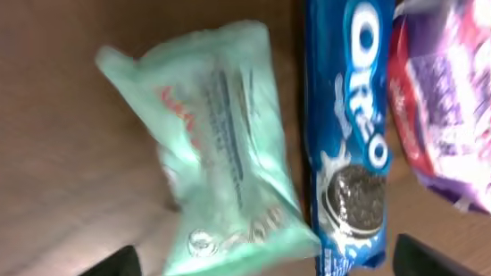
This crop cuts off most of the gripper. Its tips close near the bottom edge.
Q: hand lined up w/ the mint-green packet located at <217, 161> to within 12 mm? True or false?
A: False.
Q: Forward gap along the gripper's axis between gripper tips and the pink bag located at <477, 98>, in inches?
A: ~2.8 in.
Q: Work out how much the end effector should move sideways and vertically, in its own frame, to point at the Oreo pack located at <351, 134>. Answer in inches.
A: 1.8 in to the right / 0.9 in up.
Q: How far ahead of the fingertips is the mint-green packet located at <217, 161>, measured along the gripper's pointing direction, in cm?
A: ~4.7 cm.
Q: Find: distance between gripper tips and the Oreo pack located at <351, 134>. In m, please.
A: ~0.085 m.
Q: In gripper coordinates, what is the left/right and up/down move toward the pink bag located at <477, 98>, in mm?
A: 107 mm to the right / 40 mm up.
